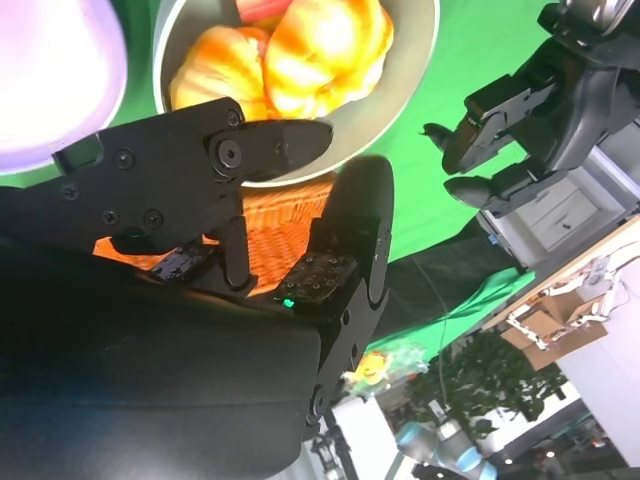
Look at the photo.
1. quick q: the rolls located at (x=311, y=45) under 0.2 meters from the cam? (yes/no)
No.
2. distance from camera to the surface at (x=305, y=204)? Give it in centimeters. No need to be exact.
52 centimeters.
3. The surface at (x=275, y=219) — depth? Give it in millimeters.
521 millimeters.
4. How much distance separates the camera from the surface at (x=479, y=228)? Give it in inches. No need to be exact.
50 inches.
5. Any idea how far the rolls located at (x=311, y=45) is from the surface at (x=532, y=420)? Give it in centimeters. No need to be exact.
468 centimeters.
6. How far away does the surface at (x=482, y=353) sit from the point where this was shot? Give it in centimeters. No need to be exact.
410 centimeters.
